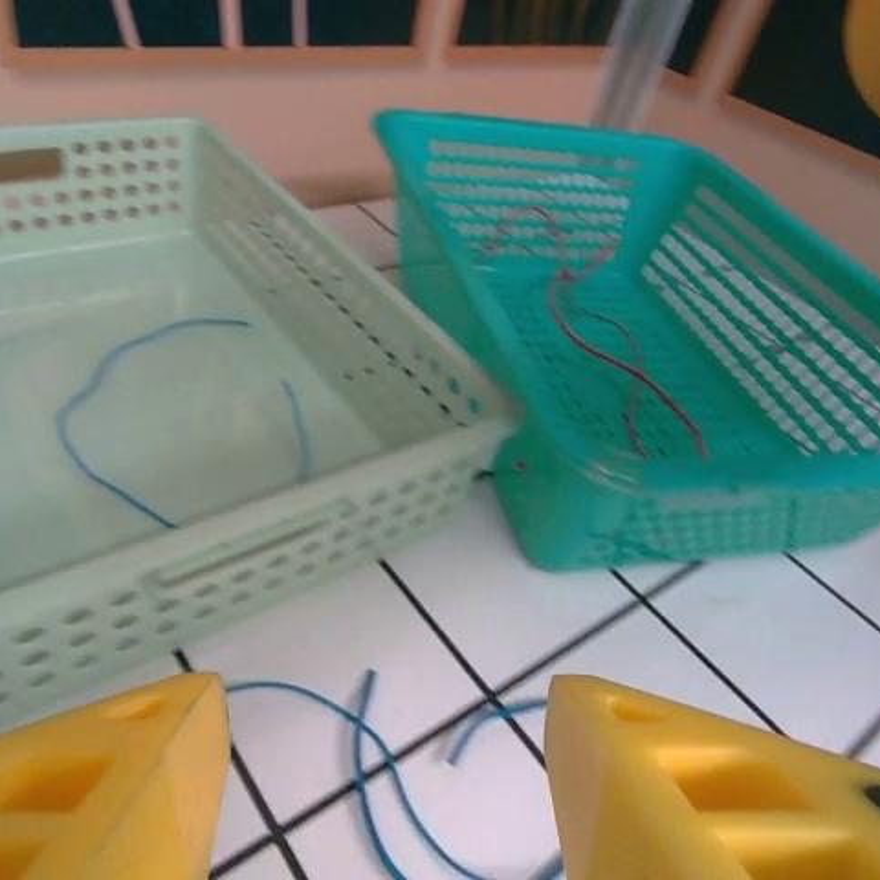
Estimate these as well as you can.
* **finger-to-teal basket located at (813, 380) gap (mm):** 436
